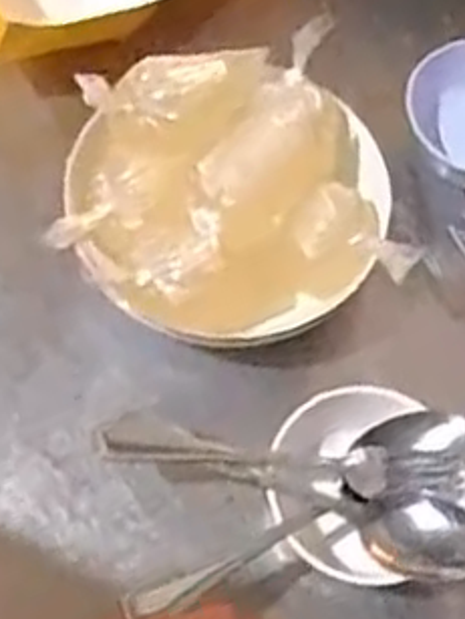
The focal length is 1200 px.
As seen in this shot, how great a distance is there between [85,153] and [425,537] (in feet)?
0.87

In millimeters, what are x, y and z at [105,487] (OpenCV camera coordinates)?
(-63, 87, 608)

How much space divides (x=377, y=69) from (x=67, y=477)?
14.23 inches

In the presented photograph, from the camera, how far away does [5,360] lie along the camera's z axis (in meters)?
0.66

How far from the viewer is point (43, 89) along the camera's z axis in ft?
2.30

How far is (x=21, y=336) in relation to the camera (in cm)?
65.5

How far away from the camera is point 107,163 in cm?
62.7

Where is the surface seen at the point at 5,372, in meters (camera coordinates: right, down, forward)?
(-0.123, 0.034, 0.658)

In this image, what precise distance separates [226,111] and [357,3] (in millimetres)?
221

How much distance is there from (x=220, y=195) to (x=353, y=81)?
25.6cm

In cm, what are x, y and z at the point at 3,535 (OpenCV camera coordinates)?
(-11.1, 10.9, 59.7)

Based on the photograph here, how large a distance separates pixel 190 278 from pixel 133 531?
0.13 metres

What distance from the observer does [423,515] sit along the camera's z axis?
54.9 centimetres

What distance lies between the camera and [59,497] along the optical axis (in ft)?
2.00

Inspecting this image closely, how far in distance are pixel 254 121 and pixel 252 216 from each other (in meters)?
0.05

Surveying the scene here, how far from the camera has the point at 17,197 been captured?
670 mm

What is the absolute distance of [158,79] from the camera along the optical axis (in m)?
0.64

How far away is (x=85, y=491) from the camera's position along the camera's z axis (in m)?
0.61
